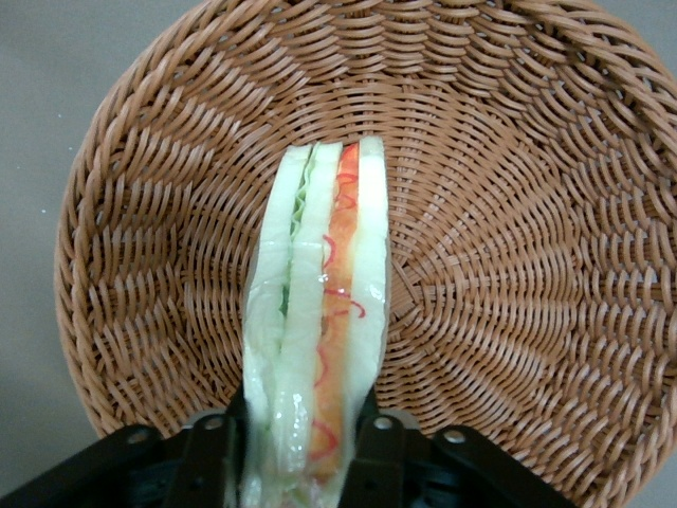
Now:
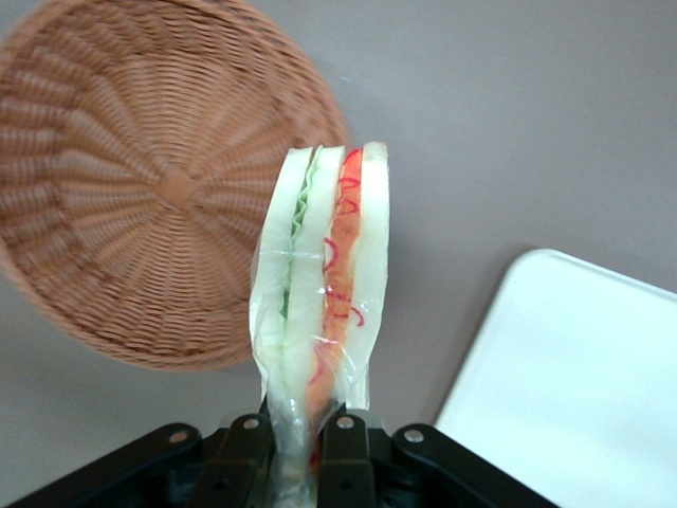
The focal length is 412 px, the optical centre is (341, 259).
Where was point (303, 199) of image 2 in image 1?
moved
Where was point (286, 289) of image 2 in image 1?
moved
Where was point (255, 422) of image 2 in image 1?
on the gripper
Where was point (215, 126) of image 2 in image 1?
[468, 213]
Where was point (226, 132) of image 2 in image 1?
[482, 227]
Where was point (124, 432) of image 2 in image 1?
out of view
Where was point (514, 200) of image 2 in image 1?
out of view
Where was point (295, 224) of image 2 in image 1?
moved
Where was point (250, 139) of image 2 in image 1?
[513, 246]
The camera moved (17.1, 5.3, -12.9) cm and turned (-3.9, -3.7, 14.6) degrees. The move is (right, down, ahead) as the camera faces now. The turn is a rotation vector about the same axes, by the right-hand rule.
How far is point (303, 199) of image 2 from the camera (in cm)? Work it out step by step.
In image 1: it moved, so can't triangulate
Depth by eye: about 17.2 cm
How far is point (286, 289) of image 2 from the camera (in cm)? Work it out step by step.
In image 1: it moved, so can't triangulate
Depth by eye: about 14.8 cm
